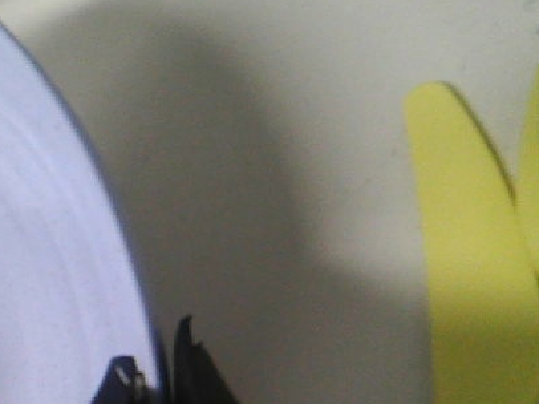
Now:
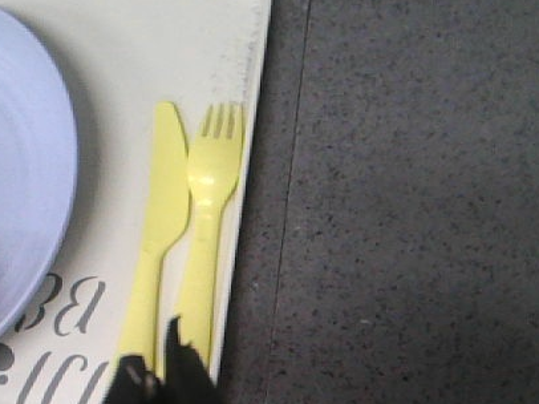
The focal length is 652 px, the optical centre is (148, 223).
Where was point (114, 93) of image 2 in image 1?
[316, 98]
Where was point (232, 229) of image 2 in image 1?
out of view
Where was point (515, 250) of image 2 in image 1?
out of view
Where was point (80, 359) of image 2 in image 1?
out of view
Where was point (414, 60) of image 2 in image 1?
out of view
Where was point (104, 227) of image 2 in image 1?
[346, 379]
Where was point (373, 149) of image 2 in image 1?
out of view
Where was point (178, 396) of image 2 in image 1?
on the gripper
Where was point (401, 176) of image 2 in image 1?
out of view
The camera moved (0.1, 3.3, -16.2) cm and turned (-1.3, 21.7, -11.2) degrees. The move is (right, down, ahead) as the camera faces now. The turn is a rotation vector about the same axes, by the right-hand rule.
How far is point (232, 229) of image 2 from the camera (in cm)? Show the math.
Same point in image 1: out of view, so can't triangulate
Depth: about 29.9 cm
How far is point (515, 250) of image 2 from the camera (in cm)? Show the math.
Same point in image 1: out of view, so can't triangulate
Depth: about 27.9 cm
